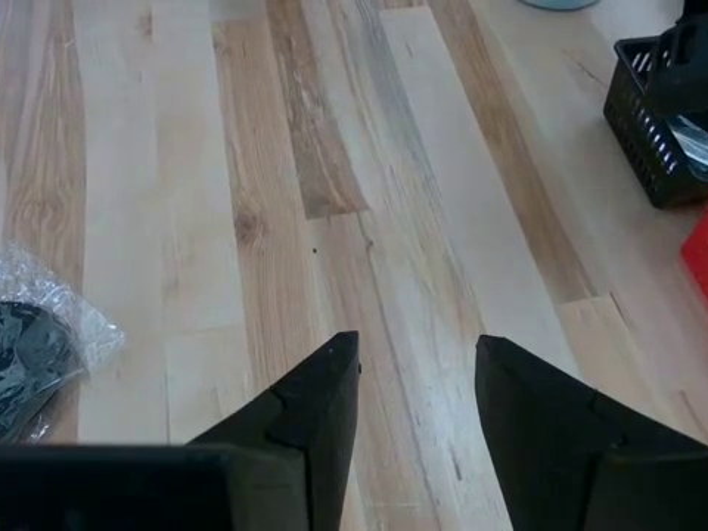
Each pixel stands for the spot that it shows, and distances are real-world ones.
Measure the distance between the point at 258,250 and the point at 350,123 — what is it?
114mm

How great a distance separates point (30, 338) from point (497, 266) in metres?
0.259

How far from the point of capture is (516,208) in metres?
0.307

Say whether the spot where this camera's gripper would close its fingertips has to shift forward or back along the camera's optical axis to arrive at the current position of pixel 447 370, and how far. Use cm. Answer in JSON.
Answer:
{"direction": "forward", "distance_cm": 15.1}

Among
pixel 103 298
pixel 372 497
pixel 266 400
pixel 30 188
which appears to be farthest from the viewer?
pixel 30 188

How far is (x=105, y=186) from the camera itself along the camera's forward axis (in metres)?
0.307

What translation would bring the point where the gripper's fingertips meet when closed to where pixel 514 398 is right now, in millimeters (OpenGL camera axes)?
(13, -4, 27)

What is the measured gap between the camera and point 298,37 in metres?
0.372

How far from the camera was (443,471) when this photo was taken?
0.777 feet

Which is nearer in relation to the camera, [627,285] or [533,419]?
[533,419]

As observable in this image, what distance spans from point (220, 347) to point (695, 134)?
33.9 cm

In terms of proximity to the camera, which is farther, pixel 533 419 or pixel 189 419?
pixel 189 419

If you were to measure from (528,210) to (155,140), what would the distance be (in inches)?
9.82

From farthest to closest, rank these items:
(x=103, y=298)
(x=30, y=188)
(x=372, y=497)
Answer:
1. (x=30, y=188)
2. (x=103, y=298)
3. (x=372, y=497)

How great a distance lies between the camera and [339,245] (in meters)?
0.292

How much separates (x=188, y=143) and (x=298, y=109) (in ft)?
0.257

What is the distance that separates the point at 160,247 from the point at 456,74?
0.244 metres

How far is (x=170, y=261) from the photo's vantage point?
28.5 centimetres

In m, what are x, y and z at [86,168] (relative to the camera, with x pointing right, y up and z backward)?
(-0.171, 0.062, -0.312)

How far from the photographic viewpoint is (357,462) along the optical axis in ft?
0.782

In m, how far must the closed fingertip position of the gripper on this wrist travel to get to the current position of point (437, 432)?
0.155

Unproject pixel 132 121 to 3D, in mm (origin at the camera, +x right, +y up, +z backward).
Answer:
(-150, 97, -330)

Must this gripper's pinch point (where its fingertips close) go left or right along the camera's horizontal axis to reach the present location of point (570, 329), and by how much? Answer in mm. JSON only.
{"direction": "right", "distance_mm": 110}

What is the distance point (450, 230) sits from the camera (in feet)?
0.979

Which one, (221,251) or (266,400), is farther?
(221,251)

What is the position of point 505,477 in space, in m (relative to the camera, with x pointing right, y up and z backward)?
(0.028, -0.039, -0.087)

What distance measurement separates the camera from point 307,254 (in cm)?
28.9
